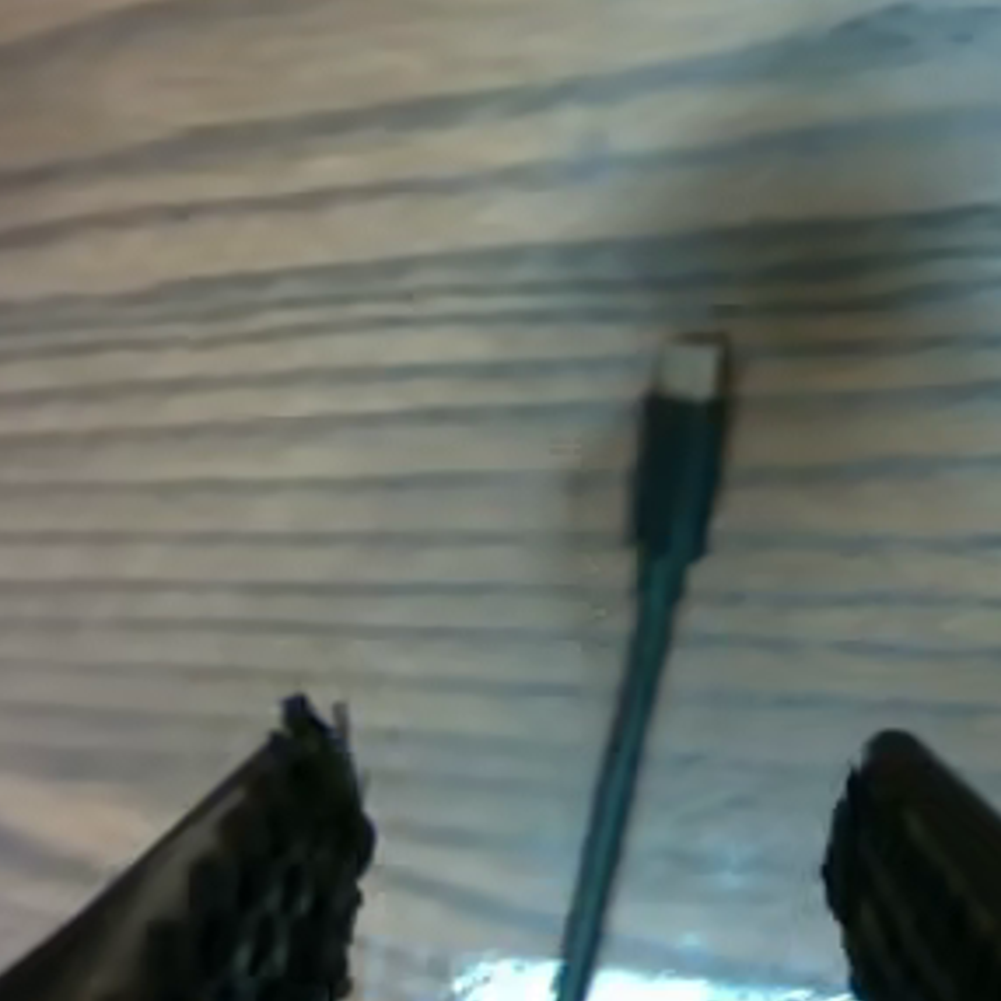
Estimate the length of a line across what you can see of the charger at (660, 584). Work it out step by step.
True span ~ 8.1 cm
Opposite edges: (612, 904), (698, 333)
Apparent span = sqrt((698 - 612)**2 + (904 - 333)**2) = 577 px
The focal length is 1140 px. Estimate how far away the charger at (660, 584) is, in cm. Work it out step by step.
Depth = focal length * true span / apparent span = 1140 * 8.1 / 577 = 16.0 cm
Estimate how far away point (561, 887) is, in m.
0.16
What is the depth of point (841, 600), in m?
0.15
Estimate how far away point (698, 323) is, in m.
0.15
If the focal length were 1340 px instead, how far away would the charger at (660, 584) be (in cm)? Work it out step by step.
Depth = focal length * true span / apparent span = 1340 * 8.1 / 577 = 18.8 cm
